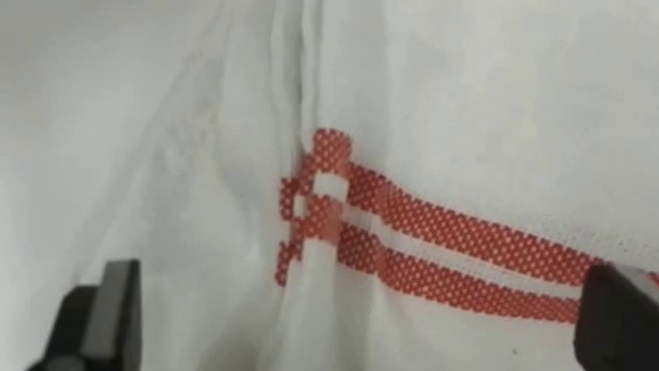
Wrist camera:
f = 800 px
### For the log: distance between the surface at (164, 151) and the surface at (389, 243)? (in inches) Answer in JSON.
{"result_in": 2.5}

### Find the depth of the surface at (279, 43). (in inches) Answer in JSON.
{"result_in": 8.0}

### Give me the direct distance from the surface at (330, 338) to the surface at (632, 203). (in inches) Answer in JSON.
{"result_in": 3.3}

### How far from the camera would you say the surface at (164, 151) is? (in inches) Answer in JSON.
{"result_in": 8.1}

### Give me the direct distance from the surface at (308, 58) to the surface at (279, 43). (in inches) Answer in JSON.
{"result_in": 0.3}

